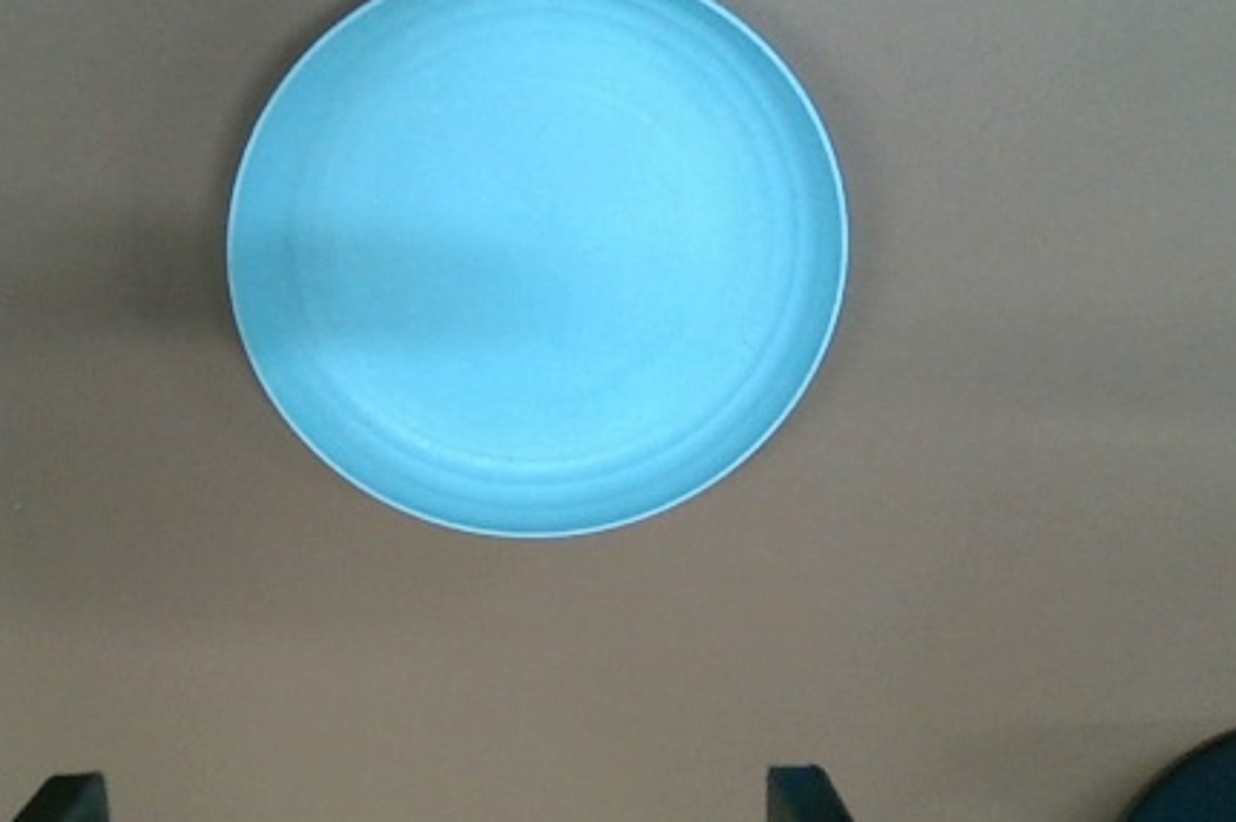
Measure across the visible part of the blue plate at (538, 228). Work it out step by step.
True size: about 20.1 cm
Edges: (228, 245), (846, 245)
Apparent size = 846 - 228 = 618 px
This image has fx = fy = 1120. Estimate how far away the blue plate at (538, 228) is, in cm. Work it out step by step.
Depth = focal length * true size / apparent size = 1120 * 20.1 / 618 = 36.4 cm
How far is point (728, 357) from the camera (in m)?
0.386
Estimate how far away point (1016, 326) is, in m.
0.390
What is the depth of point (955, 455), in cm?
41.2
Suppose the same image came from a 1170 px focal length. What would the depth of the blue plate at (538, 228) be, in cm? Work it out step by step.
Depth = focal length * true size / apparent size = 1170 * 20.1 / 618 = 38.1 cm
